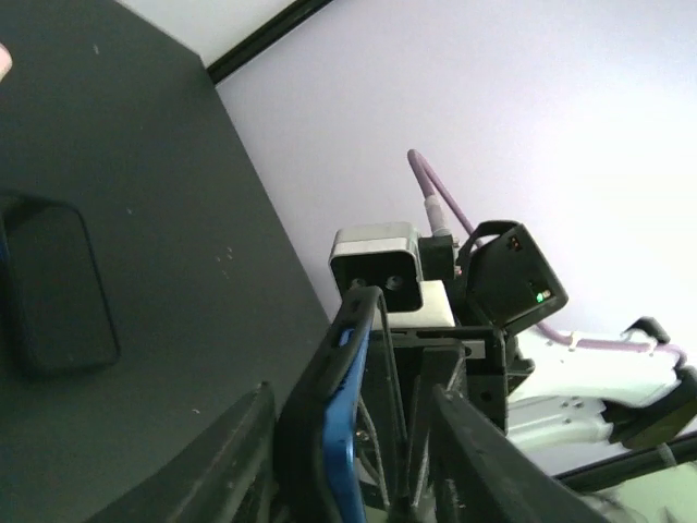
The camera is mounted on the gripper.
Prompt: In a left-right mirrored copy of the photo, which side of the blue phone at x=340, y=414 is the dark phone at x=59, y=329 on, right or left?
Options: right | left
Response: right

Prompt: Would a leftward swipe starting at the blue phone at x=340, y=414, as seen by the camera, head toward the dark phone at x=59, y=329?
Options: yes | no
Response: yes

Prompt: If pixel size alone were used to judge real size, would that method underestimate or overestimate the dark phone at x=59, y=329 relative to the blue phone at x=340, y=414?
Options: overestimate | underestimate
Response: underestimate

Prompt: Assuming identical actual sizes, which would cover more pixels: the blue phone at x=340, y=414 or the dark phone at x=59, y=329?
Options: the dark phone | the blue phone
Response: the blue phone

